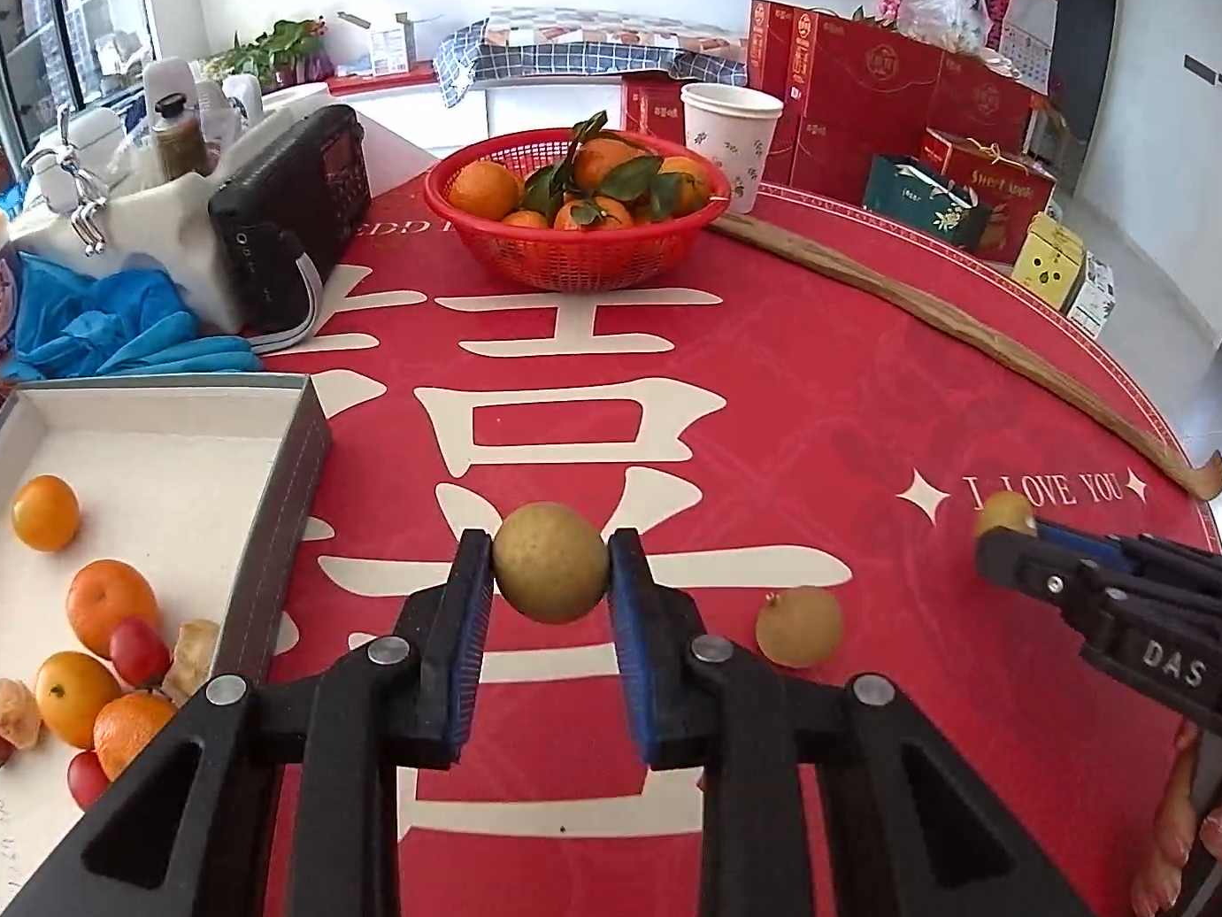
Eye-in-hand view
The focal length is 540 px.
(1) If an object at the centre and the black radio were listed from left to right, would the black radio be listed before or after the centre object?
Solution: before
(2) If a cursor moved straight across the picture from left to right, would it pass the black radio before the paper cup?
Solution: yes
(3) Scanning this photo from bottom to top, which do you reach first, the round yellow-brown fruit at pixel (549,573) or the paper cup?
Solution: the round yellow-brown fruit
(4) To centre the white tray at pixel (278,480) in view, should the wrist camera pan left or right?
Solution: left
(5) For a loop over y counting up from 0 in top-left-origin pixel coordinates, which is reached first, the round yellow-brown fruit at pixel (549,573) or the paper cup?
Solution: the paper cup
